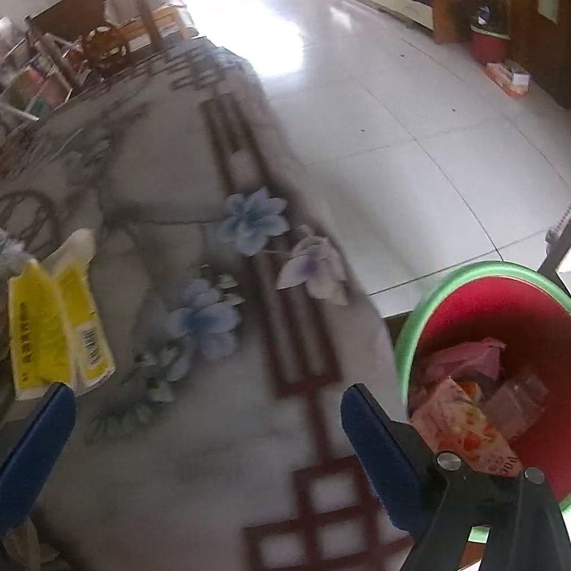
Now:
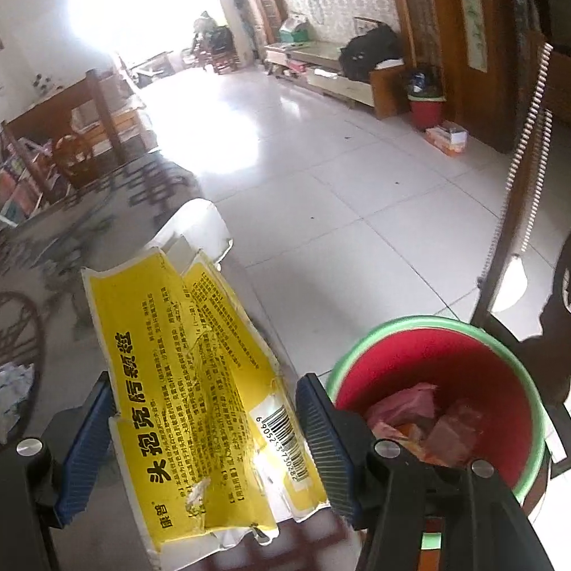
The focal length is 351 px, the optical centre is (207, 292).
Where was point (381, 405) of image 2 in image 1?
[446, 354]
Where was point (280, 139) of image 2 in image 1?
[331, 48]
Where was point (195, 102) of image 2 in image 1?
[239, 4]
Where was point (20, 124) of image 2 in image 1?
[48, 18]
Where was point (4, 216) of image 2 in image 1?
[29, 112]
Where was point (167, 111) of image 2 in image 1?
[209, 13]
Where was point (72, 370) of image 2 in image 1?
[91, 283]
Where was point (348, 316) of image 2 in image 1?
[391, 239]
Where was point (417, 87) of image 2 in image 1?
[481, 20]
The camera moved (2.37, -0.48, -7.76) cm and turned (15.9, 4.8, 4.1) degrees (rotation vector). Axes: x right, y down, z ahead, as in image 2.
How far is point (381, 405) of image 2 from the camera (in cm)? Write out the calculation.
Match in image 1: (446, 354)
Lens distortion: too large to triangulate
Depth by eye ≈ 39.2 cm
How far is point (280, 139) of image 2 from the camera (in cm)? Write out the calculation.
Match in image 1: (331, 48)
Lens distortion: too large to triangulate
Depth by eye ≈ 217.7 cm
